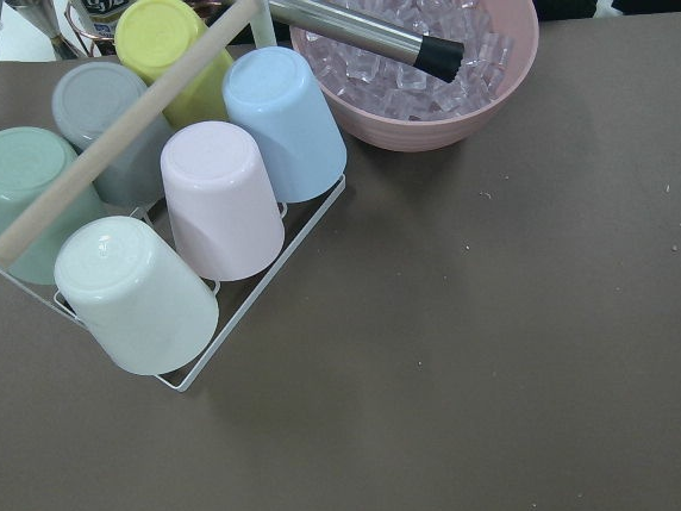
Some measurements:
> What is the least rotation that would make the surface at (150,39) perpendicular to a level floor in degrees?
78
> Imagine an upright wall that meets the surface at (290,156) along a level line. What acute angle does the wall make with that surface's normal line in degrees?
71
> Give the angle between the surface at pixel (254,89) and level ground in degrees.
5
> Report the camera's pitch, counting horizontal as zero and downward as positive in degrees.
67
